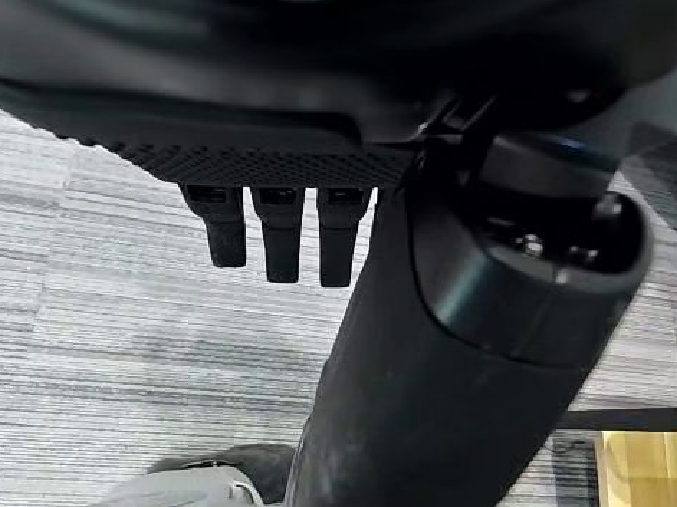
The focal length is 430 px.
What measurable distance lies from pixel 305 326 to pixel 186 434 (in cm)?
19.0

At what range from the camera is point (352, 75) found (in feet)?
0.183

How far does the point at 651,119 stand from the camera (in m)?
0.065

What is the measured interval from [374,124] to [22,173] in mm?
627

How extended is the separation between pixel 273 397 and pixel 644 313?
0.588m

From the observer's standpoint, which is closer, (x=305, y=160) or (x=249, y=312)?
(x=305, y=160)

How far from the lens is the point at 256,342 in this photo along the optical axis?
1.804 ft

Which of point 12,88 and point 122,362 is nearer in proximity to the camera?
point 12,88

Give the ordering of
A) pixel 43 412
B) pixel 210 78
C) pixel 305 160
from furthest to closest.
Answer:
pixel 43 412, pixel 305 160, pixel 210 78

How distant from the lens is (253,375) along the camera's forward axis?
539 mm

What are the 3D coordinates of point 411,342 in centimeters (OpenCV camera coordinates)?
(1.0, 1.2, 6.0)

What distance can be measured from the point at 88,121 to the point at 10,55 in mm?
11

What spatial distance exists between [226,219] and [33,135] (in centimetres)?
57.1

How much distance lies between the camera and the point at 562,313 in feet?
0.178

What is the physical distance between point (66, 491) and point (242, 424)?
0.196 meters

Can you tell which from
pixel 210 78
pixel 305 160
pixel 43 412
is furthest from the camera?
pixel 43 412

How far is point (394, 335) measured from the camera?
0.204ft

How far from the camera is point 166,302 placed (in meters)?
0.538

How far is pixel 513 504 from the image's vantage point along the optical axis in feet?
1.881

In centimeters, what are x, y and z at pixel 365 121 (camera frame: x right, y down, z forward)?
(0.4, -1.9, 6.3)

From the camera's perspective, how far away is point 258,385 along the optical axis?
0.537 m

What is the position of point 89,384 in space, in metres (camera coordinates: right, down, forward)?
(-0.286, 0.151, 0.496)

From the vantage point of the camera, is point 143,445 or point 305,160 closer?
point 305,160
